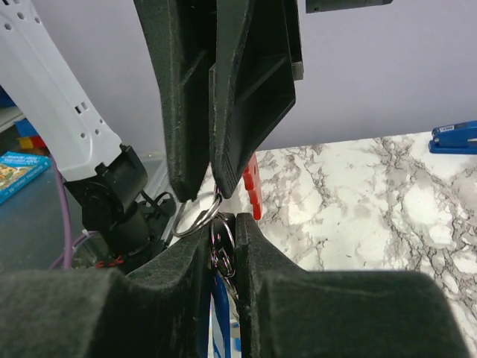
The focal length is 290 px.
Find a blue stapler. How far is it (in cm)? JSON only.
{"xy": [455, 138], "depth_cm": 44.9}
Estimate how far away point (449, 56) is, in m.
0.49
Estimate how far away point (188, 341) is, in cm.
6.9
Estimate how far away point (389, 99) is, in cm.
54.2
